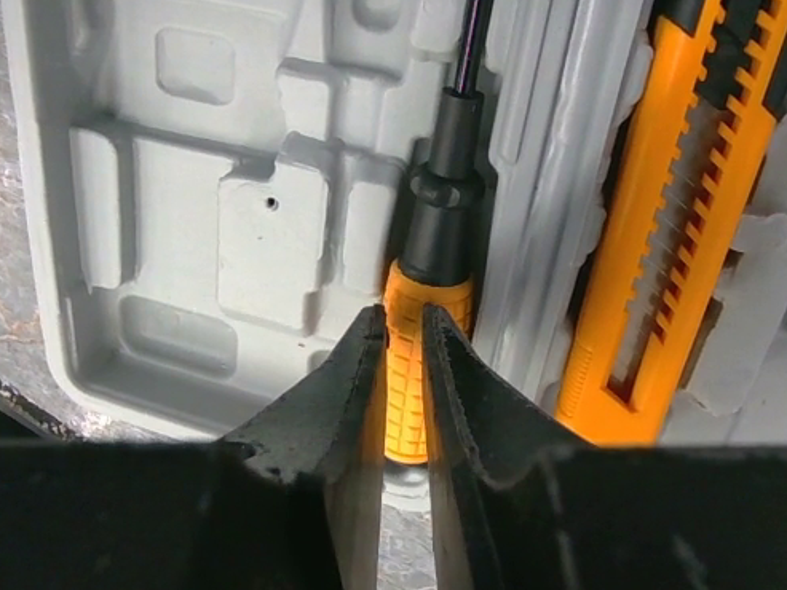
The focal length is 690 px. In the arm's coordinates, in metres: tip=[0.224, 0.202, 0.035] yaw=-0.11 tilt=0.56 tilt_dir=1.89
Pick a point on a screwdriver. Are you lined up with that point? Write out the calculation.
Screwdriver: at (430, 270)
Going straight down, the gripper lands at: (422, 287)
Gap right in the picture ≈ 0.004 m
Gap up in the picture ≈ 0.009 m
Picture right, in the arm's axes = (cos(yaw), sin(yaw)) = (cos(-0.11), sin(-0.11)) = (0.994, -0.110)
Picture up, in the arm's axes = (-sin(yaw), cos(yaw)) = (0.110, 0.994)
Move = gap right * picture right + gap up * picture up = 0.004 * (0.994, -0.110) + 0.009 * (0.110, 0.994) = (0.005, 0.009) m
Goal = tip + move = (0.224, 0.202) + (0.005, 0.009) = (0.229, 0.211) m
Length of the move = sqrt(0.005^2 + 0.009^2) = 0.010 m
Lined up (within 0.02 m)? 0.010 < 0.02, so yes
